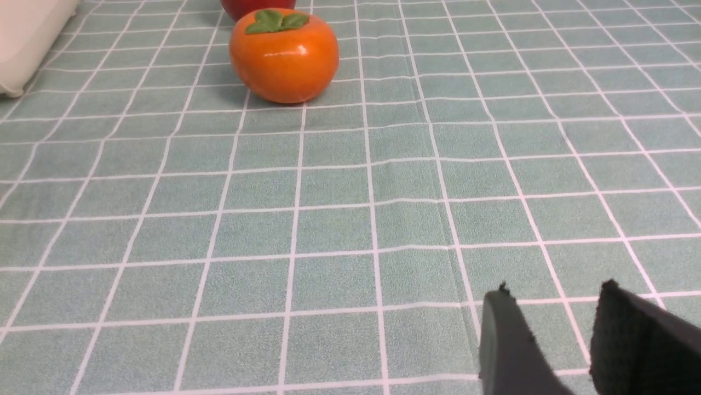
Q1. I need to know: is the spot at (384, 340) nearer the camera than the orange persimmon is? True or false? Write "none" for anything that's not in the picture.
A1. true

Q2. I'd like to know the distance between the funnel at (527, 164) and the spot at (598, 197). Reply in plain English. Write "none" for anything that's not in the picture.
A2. none

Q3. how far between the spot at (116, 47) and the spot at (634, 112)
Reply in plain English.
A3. About 19.1 inches, straight-line.

